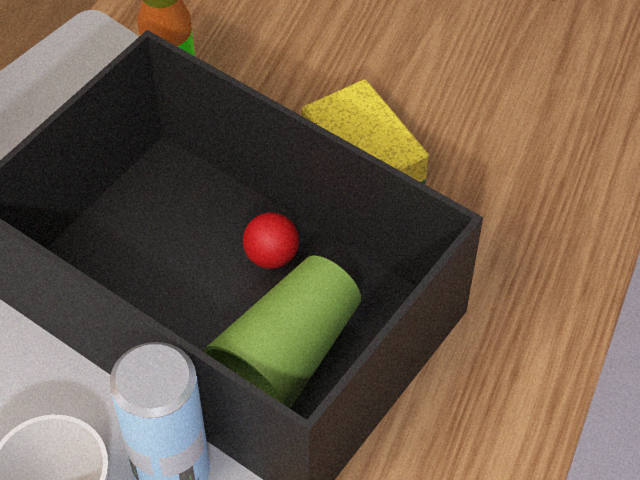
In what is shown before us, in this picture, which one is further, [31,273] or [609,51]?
[609,51]

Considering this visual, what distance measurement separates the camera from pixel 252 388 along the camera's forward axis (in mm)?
802

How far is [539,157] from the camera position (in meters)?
1.064

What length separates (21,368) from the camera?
3.108 feet

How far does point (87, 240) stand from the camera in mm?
1011

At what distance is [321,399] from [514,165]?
0.885 ft

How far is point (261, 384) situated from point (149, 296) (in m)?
0.118

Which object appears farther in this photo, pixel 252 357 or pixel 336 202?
pixel 336 202

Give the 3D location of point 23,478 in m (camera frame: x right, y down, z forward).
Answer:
(-0.197, 0.159, 0.861)

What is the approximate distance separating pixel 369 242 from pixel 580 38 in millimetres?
308

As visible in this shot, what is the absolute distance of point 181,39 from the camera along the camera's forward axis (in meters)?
1.030

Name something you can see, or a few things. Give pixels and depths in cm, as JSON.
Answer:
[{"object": "ball", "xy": [270, 240], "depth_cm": 96.3}, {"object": "cup", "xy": [289, 329], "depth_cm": 88.5}]

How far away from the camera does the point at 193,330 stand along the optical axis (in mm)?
963

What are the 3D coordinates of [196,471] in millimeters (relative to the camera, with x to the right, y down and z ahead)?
(-82, 154, 861)

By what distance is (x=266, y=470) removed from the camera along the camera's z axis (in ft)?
2.884

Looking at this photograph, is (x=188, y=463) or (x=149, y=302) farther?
(x=149, y=302)

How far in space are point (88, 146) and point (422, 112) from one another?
28.7 centimetres

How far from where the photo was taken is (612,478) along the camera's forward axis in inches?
61.56
